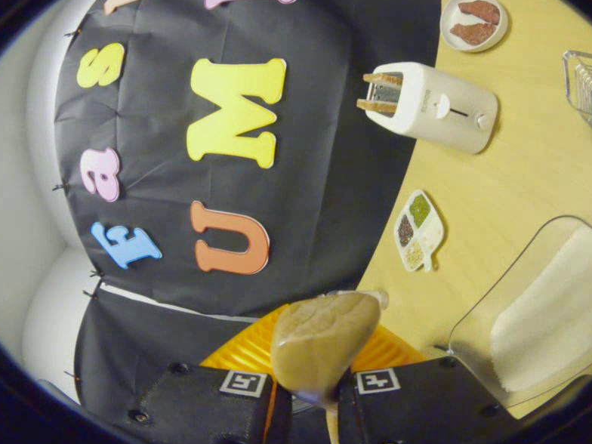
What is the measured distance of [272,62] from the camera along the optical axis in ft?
1.734

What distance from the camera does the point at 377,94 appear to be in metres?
0.381

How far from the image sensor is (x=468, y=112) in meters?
0.247

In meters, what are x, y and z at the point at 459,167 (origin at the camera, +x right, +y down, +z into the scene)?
(0.313, -0.115, 0.384)

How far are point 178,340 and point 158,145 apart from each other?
1.059 metres

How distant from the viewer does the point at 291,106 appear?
0.607 meters

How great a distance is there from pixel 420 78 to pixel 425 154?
30.3 cm

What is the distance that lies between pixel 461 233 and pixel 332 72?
542mm

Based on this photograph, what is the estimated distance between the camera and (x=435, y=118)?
0.870 ft

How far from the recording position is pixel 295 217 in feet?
2.619

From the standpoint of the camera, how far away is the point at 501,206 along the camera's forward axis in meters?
0.278

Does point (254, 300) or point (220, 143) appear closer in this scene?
point (220, 143)

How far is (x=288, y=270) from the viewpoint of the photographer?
0.893 meters

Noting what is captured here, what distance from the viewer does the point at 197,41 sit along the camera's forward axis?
0.489 m

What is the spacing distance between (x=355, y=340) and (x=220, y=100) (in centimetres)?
74.2

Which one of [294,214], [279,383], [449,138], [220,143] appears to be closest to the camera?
[279,383]

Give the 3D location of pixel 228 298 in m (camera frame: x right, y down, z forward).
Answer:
(-0.281, 0.361, 0.945)

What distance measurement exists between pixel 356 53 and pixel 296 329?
69.5 centimetres

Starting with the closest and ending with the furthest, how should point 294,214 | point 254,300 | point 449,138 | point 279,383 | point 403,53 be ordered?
point 279,383, point 449,138, point 403,53, point 294,214, point 254,300

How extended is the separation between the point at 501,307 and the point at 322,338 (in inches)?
14.03

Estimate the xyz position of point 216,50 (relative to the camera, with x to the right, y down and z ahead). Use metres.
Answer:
(-0.242, -0.553, 0.512)

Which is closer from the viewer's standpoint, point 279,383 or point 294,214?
point 279,383
